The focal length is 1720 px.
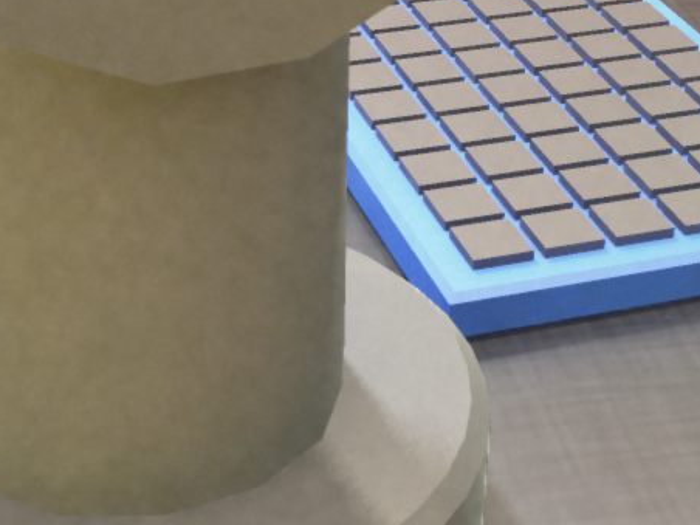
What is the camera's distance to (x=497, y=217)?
0.433m

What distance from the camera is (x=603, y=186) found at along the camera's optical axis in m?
0.445

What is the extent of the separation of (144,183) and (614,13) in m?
0.301

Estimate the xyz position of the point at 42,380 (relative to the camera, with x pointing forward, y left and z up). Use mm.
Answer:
(289, 52, -20)

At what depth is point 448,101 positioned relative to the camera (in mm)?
485

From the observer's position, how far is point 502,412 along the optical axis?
390 millimetres

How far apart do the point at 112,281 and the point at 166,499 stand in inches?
1.83

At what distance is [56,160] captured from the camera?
0.267 m

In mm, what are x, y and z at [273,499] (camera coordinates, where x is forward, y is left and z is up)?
(309, 14, -43)

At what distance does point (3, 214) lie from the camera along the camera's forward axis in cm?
27.4

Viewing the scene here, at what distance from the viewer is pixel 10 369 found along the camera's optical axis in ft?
0.956

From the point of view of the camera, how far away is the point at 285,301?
29.8cm
